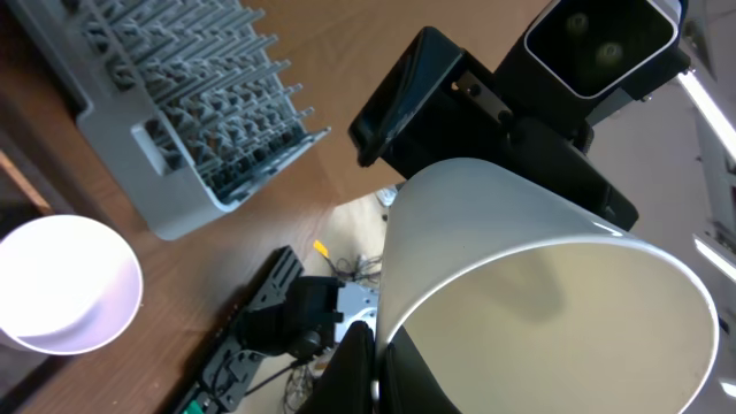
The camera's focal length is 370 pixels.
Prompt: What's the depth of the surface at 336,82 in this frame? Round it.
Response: The image puts the surface at 336,82 at a depth of 89 centimeters.

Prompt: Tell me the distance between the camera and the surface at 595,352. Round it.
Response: The surface at 595,352 sits 11 centimeters from the camera.

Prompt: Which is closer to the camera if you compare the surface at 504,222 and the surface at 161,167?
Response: Measured from the camera, the closer of the surface at 504,222 and the surface at 161,167 is the surface at 504,222.

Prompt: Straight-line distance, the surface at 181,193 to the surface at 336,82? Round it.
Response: The direct distance between the surface at 181,193 and the surface at 336,82 works out to 56 centimeters.

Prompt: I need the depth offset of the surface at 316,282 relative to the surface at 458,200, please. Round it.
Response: The camera's distance to the surface at 316,282 is greater than its distance to the surface at 458,200 by 37 centimeters.

